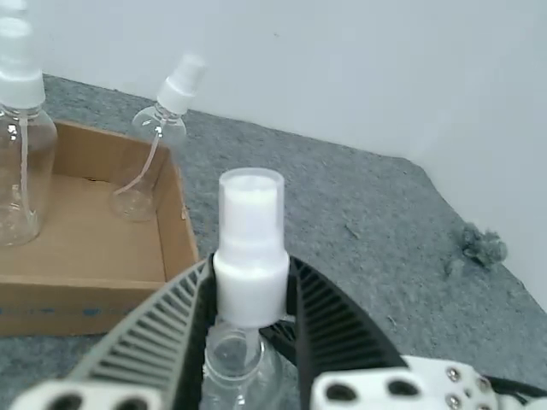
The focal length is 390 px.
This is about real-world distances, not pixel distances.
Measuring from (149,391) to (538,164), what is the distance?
0.776 meters

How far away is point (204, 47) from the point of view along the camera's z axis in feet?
1.843

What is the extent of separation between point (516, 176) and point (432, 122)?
7.81 inches

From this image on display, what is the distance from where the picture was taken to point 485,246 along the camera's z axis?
64.9 centimetres

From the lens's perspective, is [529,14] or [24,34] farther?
[529,14]

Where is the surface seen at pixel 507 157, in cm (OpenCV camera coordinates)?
(43.5, -9.9, 72.1)

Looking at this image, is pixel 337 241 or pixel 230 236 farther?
pixel 337 241

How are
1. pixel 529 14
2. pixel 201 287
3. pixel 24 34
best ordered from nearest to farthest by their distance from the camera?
1. pixel 201 287
2. pixel 24 34
3. pixel 529 14

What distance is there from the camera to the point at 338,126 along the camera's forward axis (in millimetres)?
746

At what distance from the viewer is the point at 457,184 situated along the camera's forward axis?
800 mm

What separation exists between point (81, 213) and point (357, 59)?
1.623ft

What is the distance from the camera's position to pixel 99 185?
0.422 meters

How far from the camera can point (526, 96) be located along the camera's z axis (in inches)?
27.35

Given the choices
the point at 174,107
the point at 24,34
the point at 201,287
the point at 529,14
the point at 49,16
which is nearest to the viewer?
the point at 201,287

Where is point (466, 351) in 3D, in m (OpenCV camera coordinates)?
(0.242, 0.177, 0.487)

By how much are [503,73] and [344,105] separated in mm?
313

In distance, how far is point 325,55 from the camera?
2.051 ft

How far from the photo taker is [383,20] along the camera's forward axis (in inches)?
24.02

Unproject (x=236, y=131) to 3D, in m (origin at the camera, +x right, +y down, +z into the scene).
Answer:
(-0.061, -0.129, 0.630)

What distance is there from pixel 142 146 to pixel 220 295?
28.6 centimetres

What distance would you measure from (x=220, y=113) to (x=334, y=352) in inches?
23.84

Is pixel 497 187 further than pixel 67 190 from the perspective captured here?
Yes

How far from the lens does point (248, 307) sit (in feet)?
0.408
